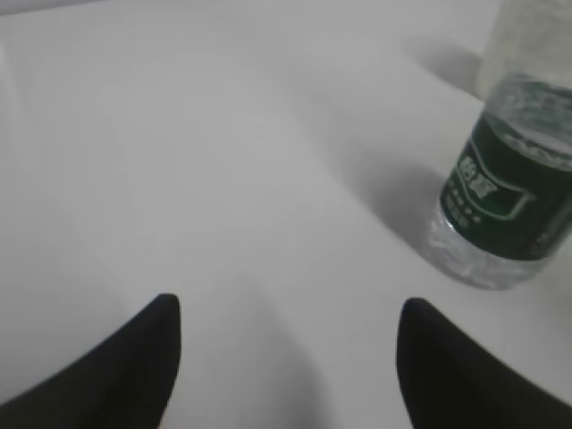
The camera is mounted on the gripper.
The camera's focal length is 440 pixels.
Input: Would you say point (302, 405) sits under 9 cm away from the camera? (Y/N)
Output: N
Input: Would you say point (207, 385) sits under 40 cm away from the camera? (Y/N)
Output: Y
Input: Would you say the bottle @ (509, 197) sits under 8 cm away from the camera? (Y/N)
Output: N
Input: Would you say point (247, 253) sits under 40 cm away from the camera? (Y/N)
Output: Y
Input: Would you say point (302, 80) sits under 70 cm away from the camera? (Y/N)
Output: Y
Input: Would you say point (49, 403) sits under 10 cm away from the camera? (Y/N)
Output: Y
